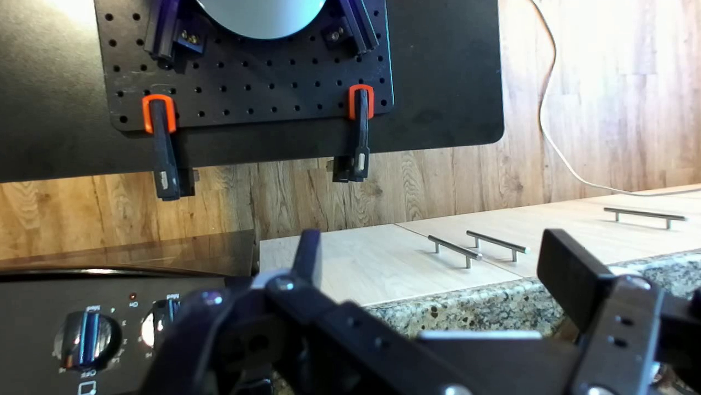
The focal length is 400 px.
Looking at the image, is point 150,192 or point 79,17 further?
point 150,192

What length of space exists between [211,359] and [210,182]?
1167 mm

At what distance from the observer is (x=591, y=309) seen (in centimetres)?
12.6

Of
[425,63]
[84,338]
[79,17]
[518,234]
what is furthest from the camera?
[518,234]

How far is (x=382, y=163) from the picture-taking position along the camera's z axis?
138.7cm

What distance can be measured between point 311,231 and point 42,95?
16.60 inches

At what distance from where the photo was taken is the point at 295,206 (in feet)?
4.170

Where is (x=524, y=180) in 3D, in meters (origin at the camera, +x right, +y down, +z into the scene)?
(0.670, -0.065, 1.549)

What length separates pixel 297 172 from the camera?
1261 millimetres

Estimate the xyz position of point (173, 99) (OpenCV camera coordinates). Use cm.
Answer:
(-18.9, -10.4, 43.3)

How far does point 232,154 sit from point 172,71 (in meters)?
0.106

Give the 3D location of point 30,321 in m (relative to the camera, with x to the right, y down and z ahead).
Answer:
(-0.303, 0.117, 0.384)

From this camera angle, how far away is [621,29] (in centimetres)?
159.4

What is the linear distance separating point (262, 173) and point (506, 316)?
0.891 m

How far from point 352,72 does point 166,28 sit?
203 millimetres

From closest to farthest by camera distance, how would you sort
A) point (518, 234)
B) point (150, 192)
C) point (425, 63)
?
point (425, 63) → point (518, 234) → point (150, 192)

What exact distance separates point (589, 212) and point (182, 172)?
1.206 m

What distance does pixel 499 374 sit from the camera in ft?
0.275

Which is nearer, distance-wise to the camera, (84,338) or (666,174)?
(84,338)

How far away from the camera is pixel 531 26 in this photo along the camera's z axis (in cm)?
149.2

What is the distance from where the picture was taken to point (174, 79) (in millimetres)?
432

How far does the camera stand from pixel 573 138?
1587 millimetres

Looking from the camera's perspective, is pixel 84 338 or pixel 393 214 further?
pixel 393 214
